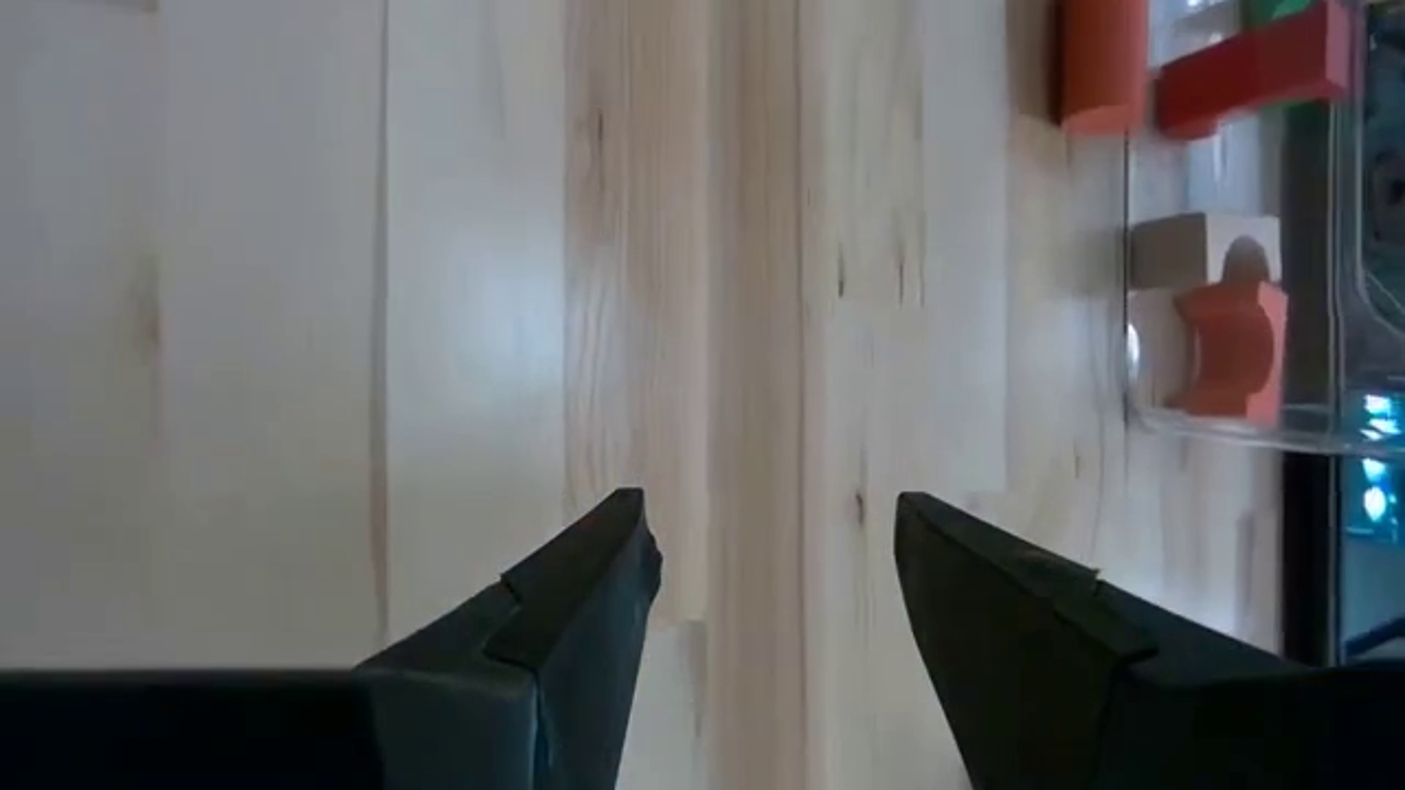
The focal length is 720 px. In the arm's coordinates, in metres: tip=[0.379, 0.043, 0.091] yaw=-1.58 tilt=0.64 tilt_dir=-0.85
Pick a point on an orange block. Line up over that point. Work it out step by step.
Orange block: pixel (1232, 310)
Where the gripper would land: (582, 483)
Offset right in the image: about 0.291 m
Offset up in the image: about 0.070 m
Image right, in the arm's axes = (cos(yaw), sin(yaw)) = (cos(-1.58), sin(-1.58)) = (-0.009, -1.000)
Image up, in the arm's axes = (-sin(yaw), cos(yaw)) = (1.000, -0.009)
Move = offset right * image right + offset up * image up = 0.291 * (-0.009, -1.000) + 0.070 * (1.000, -0.009) = (0.067, -0.292) m
Goal = tip + move = (0.379, 0.043) + (0.067, -0.292) = (0.446, -0.249) m
Length of the move = sqrt(0.067^2 + (-0.292)^2) = 0.300 m
Lined up before the move (within 0.02 m)? 0.300 >= 0.02, so no
